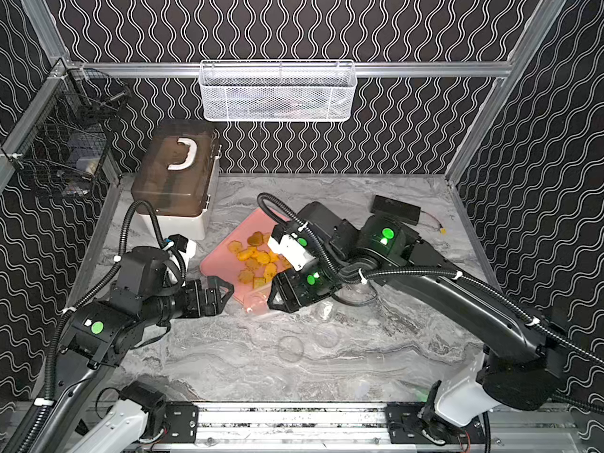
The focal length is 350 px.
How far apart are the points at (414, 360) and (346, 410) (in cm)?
20.8
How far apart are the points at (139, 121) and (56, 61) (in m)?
0.263
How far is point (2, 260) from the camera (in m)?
0.744
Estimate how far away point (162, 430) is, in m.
0.736
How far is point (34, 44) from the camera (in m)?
0.848
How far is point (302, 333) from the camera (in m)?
0.885
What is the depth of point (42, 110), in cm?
81.4
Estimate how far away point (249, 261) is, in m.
1.001
